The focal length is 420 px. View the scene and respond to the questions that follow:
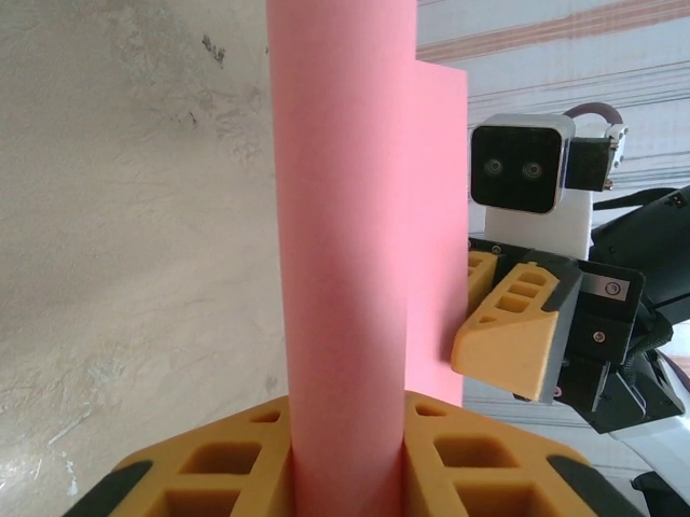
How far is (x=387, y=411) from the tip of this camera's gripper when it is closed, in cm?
3.3

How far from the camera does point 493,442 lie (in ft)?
0.228

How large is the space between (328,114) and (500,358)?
4.83 inches

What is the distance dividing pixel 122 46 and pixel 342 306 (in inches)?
11.11

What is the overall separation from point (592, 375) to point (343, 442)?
17.1cm

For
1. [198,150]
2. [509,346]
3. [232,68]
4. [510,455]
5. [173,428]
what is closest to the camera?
[510,455]

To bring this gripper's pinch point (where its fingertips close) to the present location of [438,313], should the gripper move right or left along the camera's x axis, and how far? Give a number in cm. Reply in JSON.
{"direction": "right", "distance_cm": 3.3}

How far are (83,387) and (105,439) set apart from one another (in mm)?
36

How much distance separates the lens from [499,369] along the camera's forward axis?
0.148 meters

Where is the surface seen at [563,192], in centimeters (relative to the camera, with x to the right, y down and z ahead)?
(10.3, -2.9, 19.3)

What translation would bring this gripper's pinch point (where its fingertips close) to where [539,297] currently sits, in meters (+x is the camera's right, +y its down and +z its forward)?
(0.075, -0.018, 0.065)

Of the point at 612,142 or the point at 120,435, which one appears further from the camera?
the point at 120,435

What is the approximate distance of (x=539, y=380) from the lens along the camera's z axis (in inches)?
5.88

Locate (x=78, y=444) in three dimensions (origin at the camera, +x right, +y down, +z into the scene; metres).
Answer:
(-0.141, 0.101, 0.223)

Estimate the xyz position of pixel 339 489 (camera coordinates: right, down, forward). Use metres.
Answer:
(0.000, 0.035, 0.063)

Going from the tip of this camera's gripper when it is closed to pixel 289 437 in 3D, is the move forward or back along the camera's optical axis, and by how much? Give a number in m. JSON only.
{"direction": "back", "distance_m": 0.023}

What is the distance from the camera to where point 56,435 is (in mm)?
212

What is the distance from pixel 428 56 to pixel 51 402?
62.6 centimetres

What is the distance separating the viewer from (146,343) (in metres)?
0.270

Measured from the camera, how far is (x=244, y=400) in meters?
0.373

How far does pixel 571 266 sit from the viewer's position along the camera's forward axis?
0.180 meters

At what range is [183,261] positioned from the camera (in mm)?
308

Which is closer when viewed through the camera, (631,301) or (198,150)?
(631,301)

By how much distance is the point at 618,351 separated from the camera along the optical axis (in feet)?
0.605

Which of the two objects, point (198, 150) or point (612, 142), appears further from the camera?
point (198, 150)

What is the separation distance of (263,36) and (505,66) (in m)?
0.361

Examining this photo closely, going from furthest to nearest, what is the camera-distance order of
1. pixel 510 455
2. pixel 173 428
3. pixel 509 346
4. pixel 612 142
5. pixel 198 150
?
pixel 198 150 > pixel 173 428 > pixel 612 142 > pixel 509 346 > pixel 510 455
